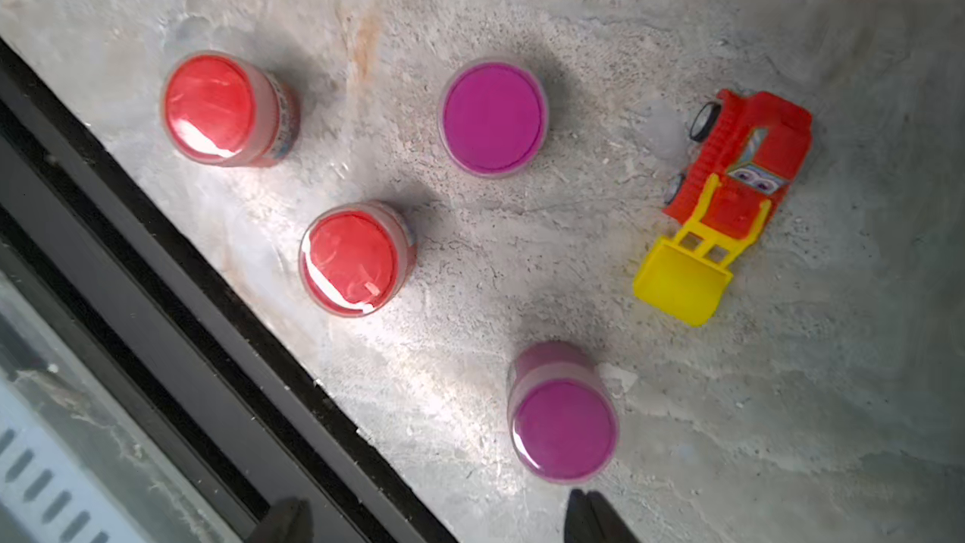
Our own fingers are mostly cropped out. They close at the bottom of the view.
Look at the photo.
[INFO] the toy loader at (728, 195) relative to gripper: 9 cm to the right, 3 cm up, 8 cm forward
